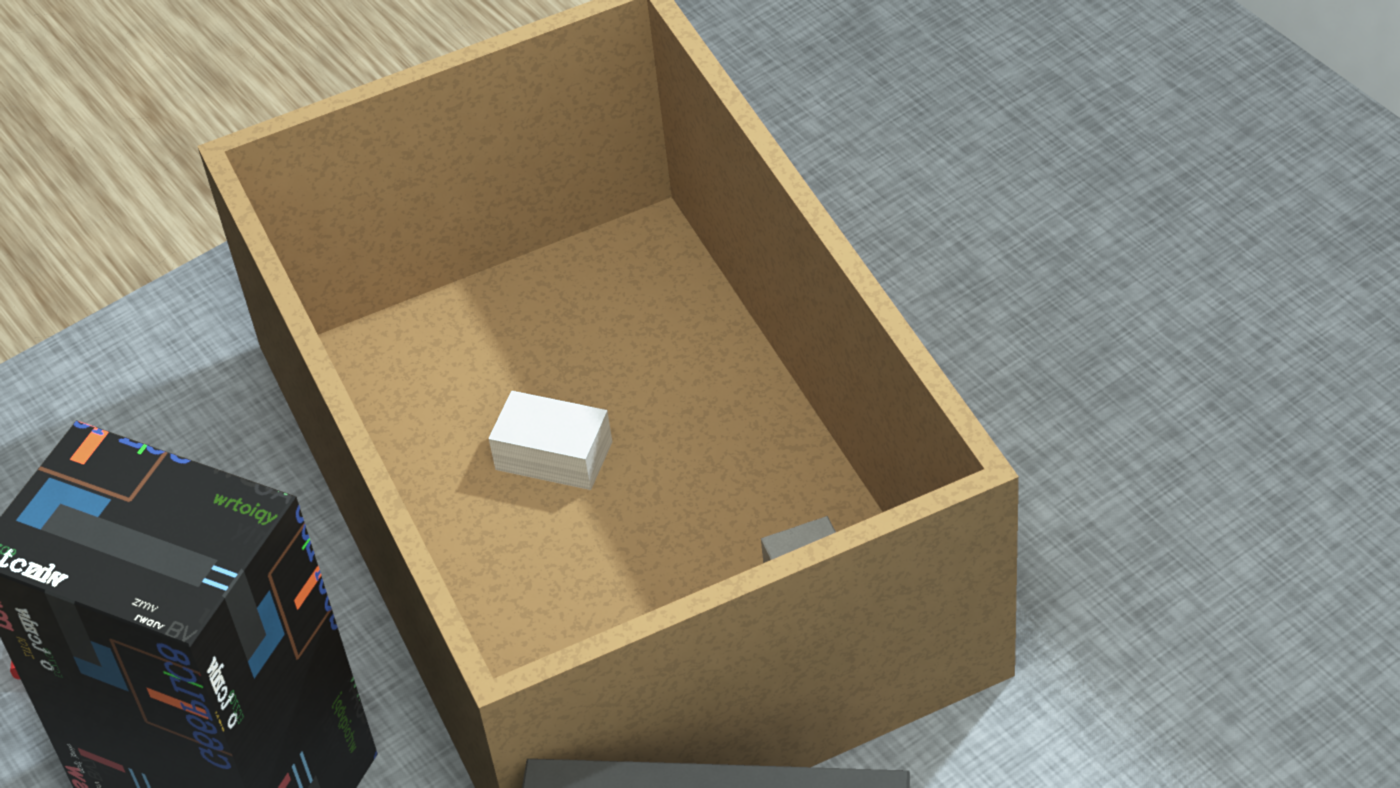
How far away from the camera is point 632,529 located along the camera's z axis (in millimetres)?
1049

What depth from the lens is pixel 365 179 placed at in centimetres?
108.1

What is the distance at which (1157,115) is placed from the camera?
3.874 feet

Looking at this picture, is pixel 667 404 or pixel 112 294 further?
pixel 112 294

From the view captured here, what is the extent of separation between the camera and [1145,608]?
100.8 cm

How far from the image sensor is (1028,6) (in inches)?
48.61

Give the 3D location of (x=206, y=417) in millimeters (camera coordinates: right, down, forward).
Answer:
(-207, 10, 1109)

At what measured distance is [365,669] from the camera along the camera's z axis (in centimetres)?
101.9

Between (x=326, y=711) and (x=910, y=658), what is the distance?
210 millimetres

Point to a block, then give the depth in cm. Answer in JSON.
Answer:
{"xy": [551, 440], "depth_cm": 105.6}

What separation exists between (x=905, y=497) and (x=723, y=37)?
0.317m

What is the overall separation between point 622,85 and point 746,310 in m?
0.108

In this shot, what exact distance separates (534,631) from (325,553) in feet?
0.320

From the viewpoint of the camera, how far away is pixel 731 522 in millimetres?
1047

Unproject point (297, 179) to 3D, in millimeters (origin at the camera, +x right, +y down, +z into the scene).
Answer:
(-162, -87, 1065)

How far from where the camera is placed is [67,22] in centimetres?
226.8

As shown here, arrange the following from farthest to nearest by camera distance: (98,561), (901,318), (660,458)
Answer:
(660,458), (901,318), (98,561)

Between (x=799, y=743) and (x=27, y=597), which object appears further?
(x=799, y=743)
